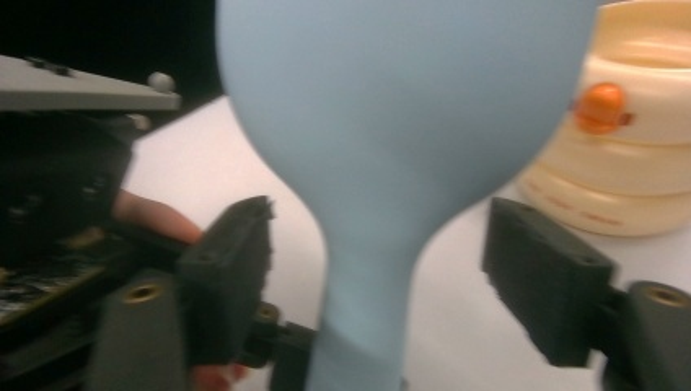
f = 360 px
Distance of the spot at pixel x=652, y=272 from the lens? (Unit: cm) -> 18.7 centimeters
nearer the camera? the spot at pixel x=54, y=153 or the spot at pixel x=250, y=153 -> The spot at pixel x=54, y=153
Tell me how far into the scene the spot at pixel x=131, y=127 sits, measured from the camera. (Unit: cm) -> 10.8 centimeters
What's the camera depth reading for the spot at pixel x=592, y=155? (Unit: cm) -> 17.4 centimeters
How far from the camera would you say the spot at pixel x=582, y=194 is? (Unit: cm) -> 19.2 centimeters
Checking: how far is the spot at pixel x=652, y=272 from the spot at pixel x=131, y=127? (Unit: cm) -> 25.0 centimeters
Estimate the distance between the camera and the spot at pixel x=300, y=56. (Unit: cm) -> 6.0 centimeters
